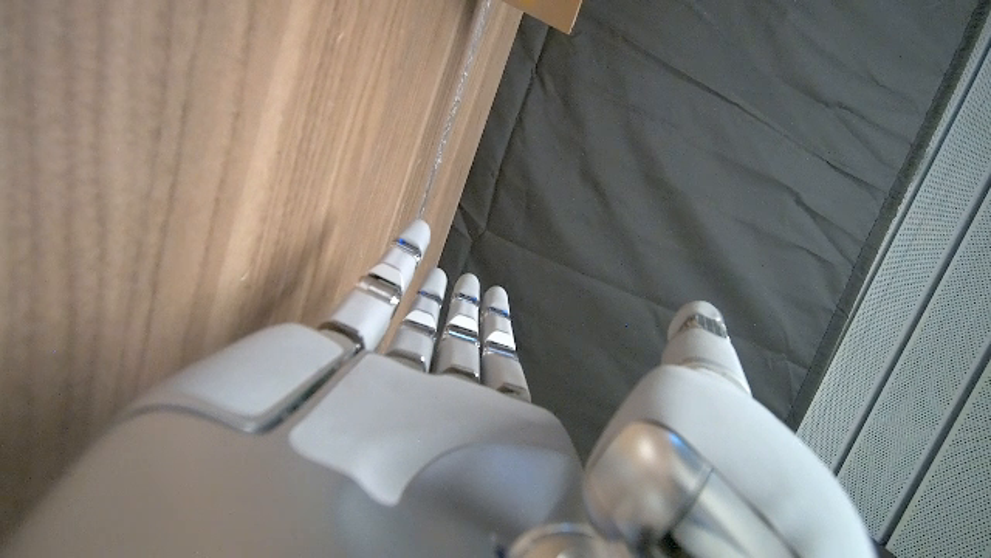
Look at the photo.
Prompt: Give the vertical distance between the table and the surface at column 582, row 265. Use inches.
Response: 10.3

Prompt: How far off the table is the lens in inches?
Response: 3.6

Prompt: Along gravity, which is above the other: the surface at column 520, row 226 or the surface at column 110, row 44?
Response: surface at column 520, row 226

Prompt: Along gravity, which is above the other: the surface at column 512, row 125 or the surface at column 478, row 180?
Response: surface at column 512, row 125

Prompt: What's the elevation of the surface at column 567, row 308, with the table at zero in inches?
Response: 10.4

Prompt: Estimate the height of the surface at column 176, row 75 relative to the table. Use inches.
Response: 0.0

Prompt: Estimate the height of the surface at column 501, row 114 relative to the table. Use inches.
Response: 0.8

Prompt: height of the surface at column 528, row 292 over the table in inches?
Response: 7.1

